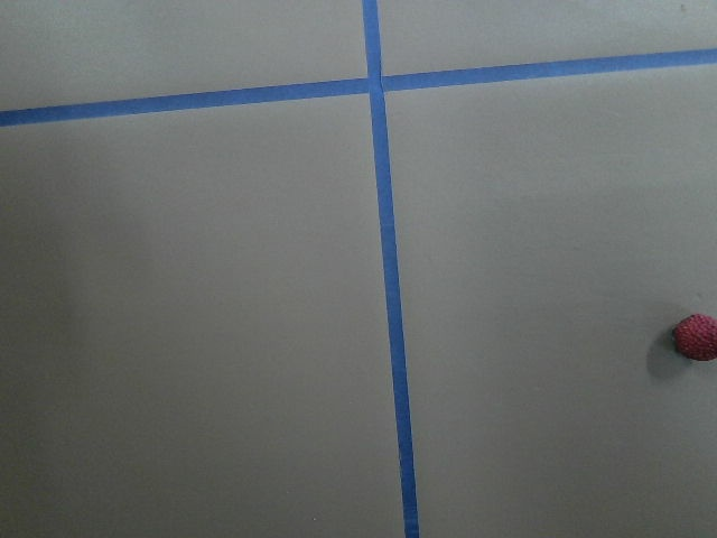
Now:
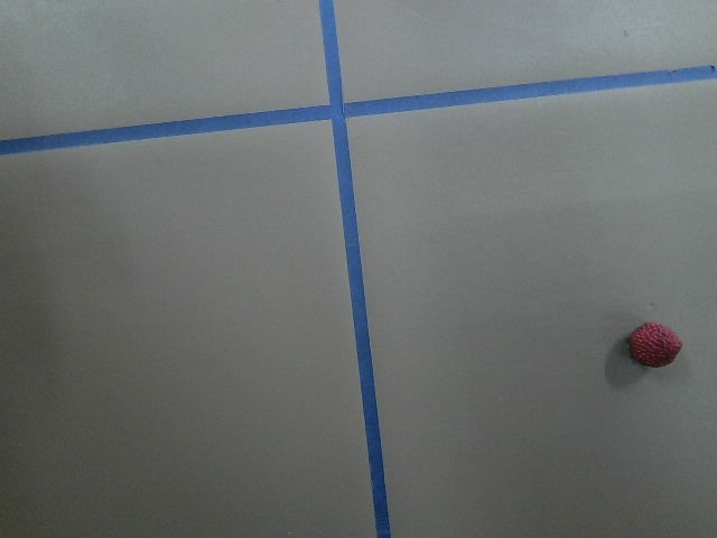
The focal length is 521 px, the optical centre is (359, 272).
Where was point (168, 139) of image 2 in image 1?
[199, 111]
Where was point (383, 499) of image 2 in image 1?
[412, 488]
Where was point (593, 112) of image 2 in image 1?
[645, 91]
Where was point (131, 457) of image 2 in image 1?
[155, 438]
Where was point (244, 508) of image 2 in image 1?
[269, 493]
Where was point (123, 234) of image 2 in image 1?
[151, 209]
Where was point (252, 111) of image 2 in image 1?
[286, 83]
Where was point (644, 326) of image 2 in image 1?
[692, 318]
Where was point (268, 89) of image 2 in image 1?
[303, 60]
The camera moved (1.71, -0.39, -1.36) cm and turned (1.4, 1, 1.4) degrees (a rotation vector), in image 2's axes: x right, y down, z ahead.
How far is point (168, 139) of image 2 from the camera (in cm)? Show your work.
Match in image 1: (199, 111)
Lens distortion: small
Corrected for the turn = (199, 111) rotated by (-1.4, -1, -1.4) degrees = (186, 128)
Shift in x = 186 - 168 = 18 px
Pixels from centre = 186 - 359 = -173 px
Depth = (focal length · move right - pixels from centre · move ahead) / shift = (521 · 1.71 - (-173) · (-1.36)) / 18 = (890.91 - 235.28) / 18 = 655.63 / 18 = 36.4 cm
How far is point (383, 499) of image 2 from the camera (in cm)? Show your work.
Match in image 1: (412, 488)
Lens distortion: small
Corrected for the turn = (412, 488) rotated by (-1.4, -1, -1.4) degrees = (409, 501)
Shift in x = 409 - 383 = 26 px
Pixels from centre = 409 - 359 = 50 px
Depth = (focal length · move right - pixels from centre · move ahead) / shift = (521 · 1.71 - 50 · (-1.36)) / 26 = (890.91 - (-68)) / 26 = 958.91 / 26 = 36.9 cm
